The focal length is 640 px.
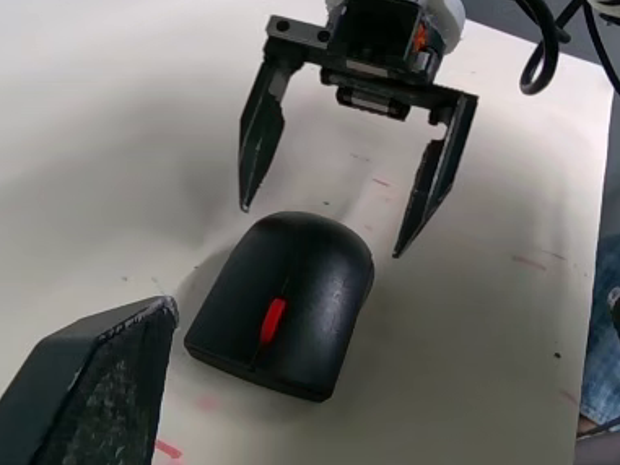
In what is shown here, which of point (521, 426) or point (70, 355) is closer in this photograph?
point (70, 355)

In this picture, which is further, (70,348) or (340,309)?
(340,309)

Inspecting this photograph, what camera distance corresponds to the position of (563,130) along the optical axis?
520 millimetres

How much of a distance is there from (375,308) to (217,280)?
3.00 inches

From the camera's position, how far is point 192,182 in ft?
1.139

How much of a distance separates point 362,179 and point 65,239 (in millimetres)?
175

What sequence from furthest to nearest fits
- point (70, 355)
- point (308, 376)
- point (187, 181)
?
1. point (187, 181)
2. point (308, 376)
3. point (70, 355)

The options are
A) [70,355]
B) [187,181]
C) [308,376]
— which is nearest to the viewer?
[70,355]

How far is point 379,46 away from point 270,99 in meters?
0.063

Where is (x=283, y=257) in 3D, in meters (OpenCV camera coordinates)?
(-0.010, 0.010, 0.260)

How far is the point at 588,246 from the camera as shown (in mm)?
374

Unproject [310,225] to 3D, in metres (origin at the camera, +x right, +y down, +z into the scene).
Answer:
(0.001, -0.003, 0.276)

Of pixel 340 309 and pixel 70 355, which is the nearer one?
pixel 70 355

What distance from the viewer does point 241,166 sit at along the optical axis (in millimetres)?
303

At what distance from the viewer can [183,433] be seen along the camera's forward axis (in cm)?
22.1

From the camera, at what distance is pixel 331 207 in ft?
1.168

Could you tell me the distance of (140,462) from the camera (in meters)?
0.087

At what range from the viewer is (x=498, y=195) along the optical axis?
1.329ft

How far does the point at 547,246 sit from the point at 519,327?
84 mm

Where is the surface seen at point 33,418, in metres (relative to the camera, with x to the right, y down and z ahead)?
(-0.027, 0.018, 0.063)

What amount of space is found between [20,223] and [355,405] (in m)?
0.174

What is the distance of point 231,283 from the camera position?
0.254 m

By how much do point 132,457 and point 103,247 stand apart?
0.732 feet
